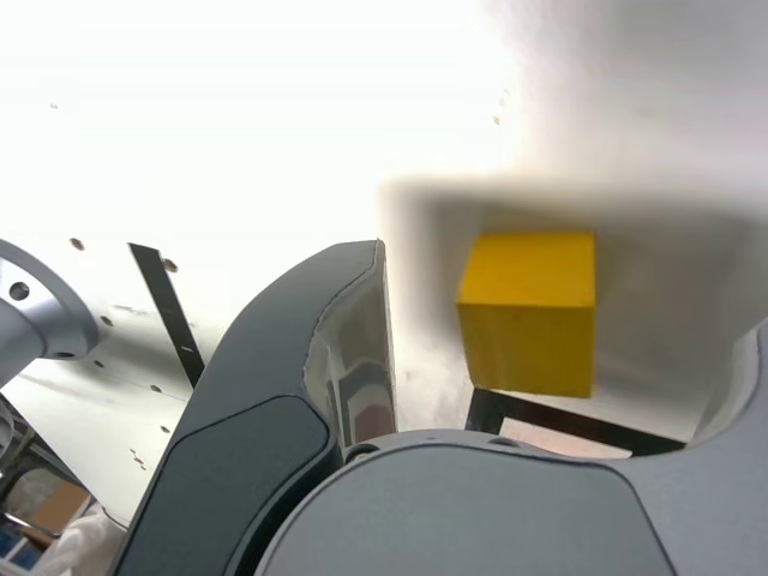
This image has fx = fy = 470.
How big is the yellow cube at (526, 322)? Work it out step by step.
True span: about 5.5 cm
Edges: (526, 232), (526, 391)
Apparent span = 391 - 232 = 159 px
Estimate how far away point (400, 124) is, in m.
0.157
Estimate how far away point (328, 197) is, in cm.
18.6
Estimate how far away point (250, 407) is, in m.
0.074
